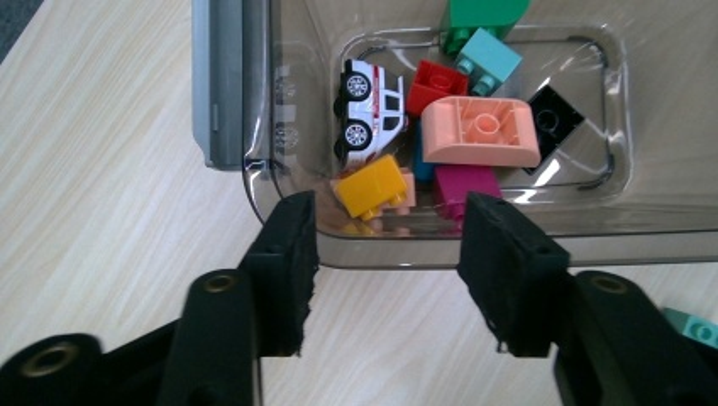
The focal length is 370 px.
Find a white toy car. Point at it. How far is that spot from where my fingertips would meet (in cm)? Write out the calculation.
Where the fingertips would meet: at (390, 227), depth ≈ 11.4 cm
White toy car: at (368, 110), depth ≈ 20.7 cm
Forward = object depth − fingertip depth = 20.7 − 11.4 = 9.3 cm
Right of the fingertips ≈ -0.4 cm
Down from the fingertips ≈ -6.0 cm
Total distance = √(forward² + right² + down²) = √(9.3² + (-0.4)² + (-6.0)²) = 11.1 cm
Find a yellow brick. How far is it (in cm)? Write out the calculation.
Pixel: (370, 188)
Edge pixels: (342, 204), (401, 175)
Span in the image = √((401 − 342)² + (204 − 175)²) = 66 px
Actual span ≈ 3.6 cm
Distance from the camera = focal length × actual span ÷ span in the image = 370 × 3.6 ÷ 66 = 20.2 cm
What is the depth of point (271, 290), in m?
0.074
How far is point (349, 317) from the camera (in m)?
0.247
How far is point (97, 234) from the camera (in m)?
0.255
